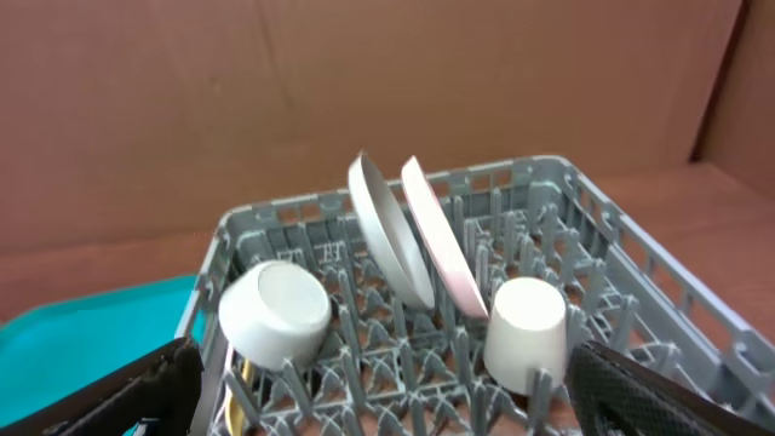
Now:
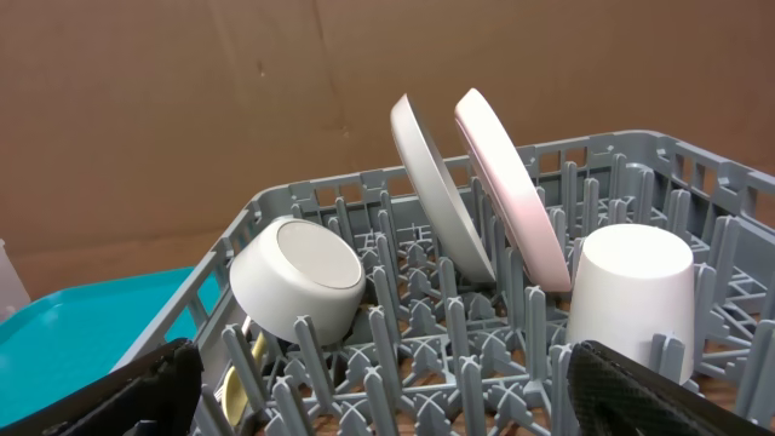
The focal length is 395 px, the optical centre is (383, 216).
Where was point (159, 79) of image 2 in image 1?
[105, 94]
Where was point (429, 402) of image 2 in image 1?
[386, 412]
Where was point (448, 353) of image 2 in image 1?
[399, 363]
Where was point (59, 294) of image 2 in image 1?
[33, 313]
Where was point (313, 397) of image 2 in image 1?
[296, 409]
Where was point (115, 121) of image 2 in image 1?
[61, 134]
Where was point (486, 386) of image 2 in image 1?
[427, 393]
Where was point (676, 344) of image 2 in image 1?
[547, 377]
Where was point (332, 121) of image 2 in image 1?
[287, 135]
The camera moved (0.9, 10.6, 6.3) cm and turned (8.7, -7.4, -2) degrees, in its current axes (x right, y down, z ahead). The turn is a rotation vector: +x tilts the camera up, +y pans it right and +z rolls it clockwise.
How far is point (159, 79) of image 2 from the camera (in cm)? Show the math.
In image 1: (105, 94)
Lens distortion: small
Without the rotation = (105, 94) rotated by (-8.7, 7.4, 2) degrees = (186, 156)
Disparity in y = 156 - 79 = 77 px
Pixels from centre = 156 - 216 = -60 px
Depth = (focal length * move down - pixels from centre * move ahead) / disparity = (395 * 10.6 - (-60) * 6.3) / 77 = (4187 - (-378)) / 77 = 4565 / 77 = 59.3 cm
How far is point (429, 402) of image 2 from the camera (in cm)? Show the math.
In image 1: (386, 412)
Lens distortion: small
Without the rotation = (386, 412) rotated by (-8.7, 7.4, 2) degrees = (431, 497)
Disparity in y = 497 - 402 = 95 px
Pixels from centre = 497 - 216 = 281 px
Depth = (focal length * move down - pixels from centre * move ahead) / disparity = (395 * 10.6 - 281 * 6.3) / 95 = (4187 - 1770.3) / 95 = 2416.7 / 95 = 25.4 cm
